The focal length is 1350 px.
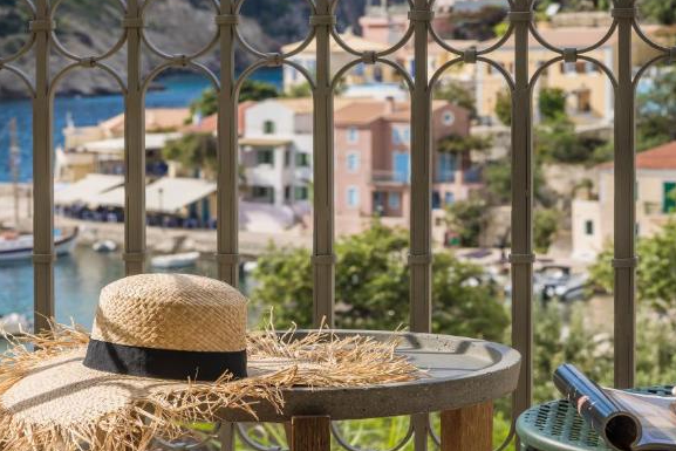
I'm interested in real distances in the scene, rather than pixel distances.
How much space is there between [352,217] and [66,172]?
548 centimetres

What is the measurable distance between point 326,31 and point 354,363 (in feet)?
2.23

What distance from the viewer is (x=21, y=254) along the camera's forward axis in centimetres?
2222

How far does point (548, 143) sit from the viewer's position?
23.6 m

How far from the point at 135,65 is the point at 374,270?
54.9ft

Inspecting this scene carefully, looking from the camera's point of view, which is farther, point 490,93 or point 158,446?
point 490,93

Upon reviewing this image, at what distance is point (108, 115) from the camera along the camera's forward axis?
24.7 metres

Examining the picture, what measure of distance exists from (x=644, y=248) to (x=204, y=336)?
65.7ft

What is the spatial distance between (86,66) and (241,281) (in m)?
20.2

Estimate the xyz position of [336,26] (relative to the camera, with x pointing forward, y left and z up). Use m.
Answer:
(1.93, 0.00, 0.28)

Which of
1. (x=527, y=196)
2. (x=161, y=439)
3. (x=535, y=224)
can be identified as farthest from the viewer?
(x=535, y=224)

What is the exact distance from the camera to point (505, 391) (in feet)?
4.67

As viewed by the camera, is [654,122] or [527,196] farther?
[654,122]

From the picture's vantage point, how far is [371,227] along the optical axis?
19739mm

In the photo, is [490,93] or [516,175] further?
[490,93]

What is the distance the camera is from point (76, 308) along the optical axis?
2301 centimetres

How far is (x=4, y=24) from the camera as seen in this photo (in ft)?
69.1

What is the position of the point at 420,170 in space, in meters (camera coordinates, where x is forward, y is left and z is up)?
(1.89, -0.11, 0.08)

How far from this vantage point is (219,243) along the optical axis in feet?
6.34

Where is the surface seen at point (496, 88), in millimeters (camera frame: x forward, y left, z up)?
(25231, -2944, 2549)

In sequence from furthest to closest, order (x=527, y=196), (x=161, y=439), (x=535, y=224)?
1. (x=535, y=224)
2. (x=527, y=196)
3. (x=161, y=439)

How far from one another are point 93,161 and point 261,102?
3166 millimetres

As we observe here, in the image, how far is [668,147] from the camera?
76.4 ft
